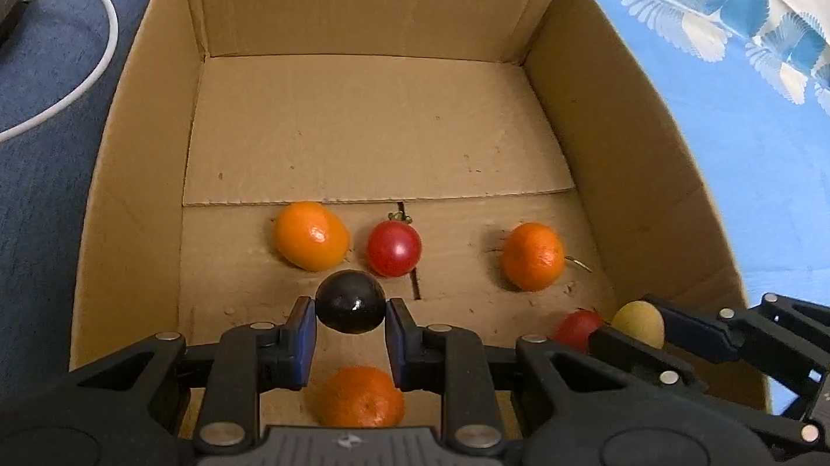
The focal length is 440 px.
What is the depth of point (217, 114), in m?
0.283
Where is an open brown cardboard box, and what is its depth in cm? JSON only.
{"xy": [143, 94], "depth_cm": 18.6}
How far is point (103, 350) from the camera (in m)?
0.127
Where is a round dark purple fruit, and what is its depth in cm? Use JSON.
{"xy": [351, 302], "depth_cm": 14.3}
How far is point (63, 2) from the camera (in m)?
0.172
